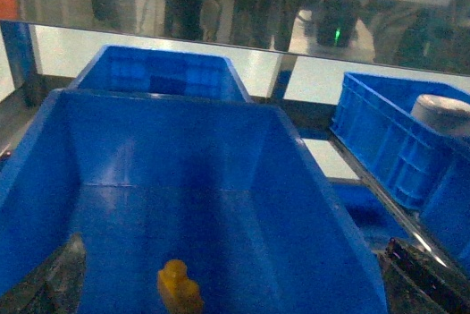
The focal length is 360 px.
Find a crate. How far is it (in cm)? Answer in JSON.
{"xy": [124, 69], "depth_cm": 90.5}
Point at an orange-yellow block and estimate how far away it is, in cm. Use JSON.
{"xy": [180, 294], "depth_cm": 42.4}
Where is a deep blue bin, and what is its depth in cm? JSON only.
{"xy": [407, 154], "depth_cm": 70.7}
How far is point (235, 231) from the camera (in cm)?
58.5
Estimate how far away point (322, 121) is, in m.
1.026
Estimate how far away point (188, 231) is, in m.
0.574
